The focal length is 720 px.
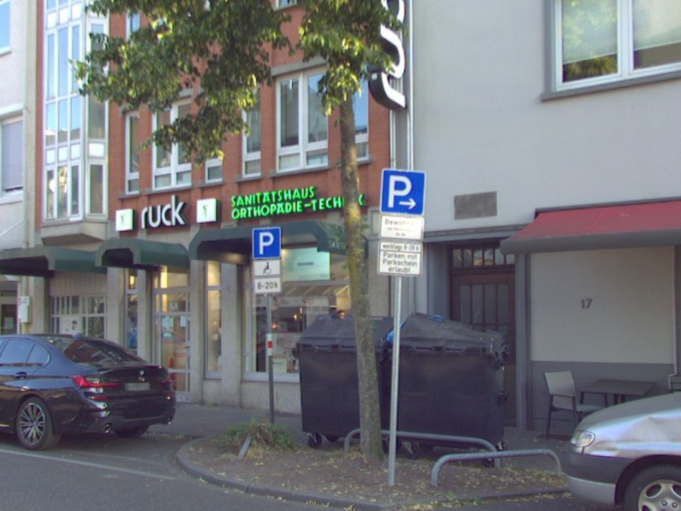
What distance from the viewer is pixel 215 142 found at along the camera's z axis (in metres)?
7.63

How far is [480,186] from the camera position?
10798 millimetres

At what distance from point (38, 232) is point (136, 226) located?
3.00 metres

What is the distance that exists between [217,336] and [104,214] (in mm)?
5514

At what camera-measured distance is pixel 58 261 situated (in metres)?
13.4

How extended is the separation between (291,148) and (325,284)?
241 centimetres

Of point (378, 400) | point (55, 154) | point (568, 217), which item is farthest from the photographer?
point (55, 154)

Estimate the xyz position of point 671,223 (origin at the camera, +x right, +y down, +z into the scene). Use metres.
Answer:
(3.49, -0.32, 7.92)

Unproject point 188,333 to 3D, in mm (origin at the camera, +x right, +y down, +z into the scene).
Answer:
(-3396, 1675, 15769)

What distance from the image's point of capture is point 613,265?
9.80 meters

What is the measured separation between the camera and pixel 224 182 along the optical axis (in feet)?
42.9

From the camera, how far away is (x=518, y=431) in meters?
9.95

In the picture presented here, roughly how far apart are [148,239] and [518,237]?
711 centimetres

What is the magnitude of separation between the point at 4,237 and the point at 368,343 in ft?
39.7

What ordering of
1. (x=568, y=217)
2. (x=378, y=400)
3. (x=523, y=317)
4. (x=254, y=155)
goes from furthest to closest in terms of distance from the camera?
(x=254, y=155)
(x=523, y=317)
(x=568, y=217)
(x=378, y=400)

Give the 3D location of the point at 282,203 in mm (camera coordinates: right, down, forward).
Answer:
(-1011, -873, 12431)

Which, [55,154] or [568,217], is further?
[55,154]

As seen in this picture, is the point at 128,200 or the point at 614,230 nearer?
the point at 614,230

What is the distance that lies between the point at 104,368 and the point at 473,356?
4.33m

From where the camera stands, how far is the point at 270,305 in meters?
18.8

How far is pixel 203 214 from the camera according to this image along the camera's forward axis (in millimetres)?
13049

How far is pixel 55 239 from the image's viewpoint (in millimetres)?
14829

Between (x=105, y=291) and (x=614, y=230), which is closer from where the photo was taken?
(x=614, y=230)
